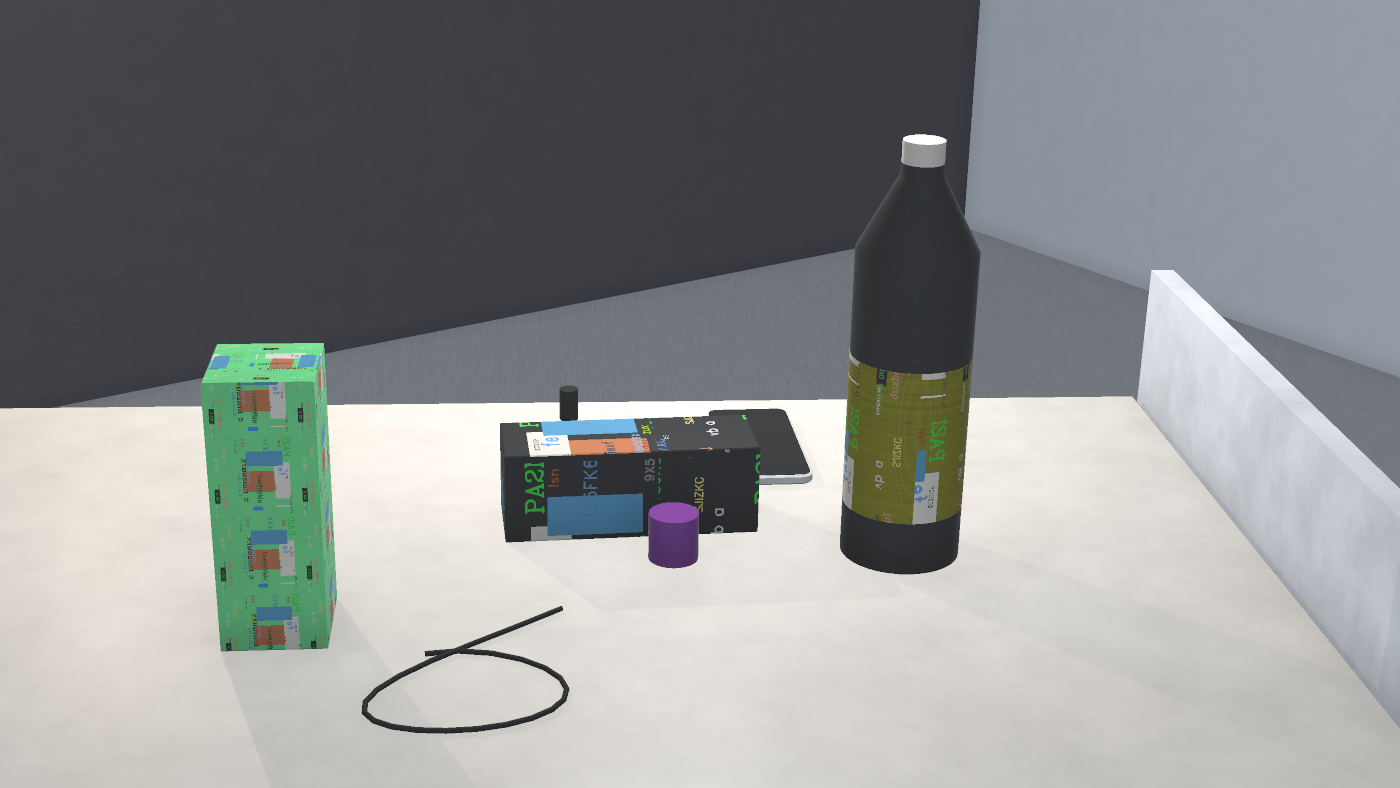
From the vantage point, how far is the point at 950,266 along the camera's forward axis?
1.326 m

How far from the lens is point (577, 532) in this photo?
1.446m

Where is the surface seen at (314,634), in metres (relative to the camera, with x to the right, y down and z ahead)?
(-0.254, 0.159, 1.278)

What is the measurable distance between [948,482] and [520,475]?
312 mm

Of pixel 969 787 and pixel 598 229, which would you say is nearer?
pixel 969 787

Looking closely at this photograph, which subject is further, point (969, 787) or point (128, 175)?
point (128, 175)

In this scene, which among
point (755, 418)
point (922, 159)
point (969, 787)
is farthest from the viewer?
point (755, 418)

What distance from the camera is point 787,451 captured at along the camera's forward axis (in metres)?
1.596

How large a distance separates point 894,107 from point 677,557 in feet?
11.593

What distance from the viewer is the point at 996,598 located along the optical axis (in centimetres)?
137.3

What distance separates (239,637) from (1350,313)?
10.972 feet

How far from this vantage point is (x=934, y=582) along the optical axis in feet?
4.574

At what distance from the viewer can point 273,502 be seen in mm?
1242

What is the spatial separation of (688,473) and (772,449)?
17.2cm

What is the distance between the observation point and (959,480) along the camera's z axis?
1403 mm

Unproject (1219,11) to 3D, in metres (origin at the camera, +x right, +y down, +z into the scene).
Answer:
(1.144, -0.842, 4.266)

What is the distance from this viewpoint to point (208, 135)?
3.771 meters

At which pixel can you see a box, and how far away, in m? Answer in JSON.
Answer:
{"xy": [270, 495], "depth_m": 1.240}
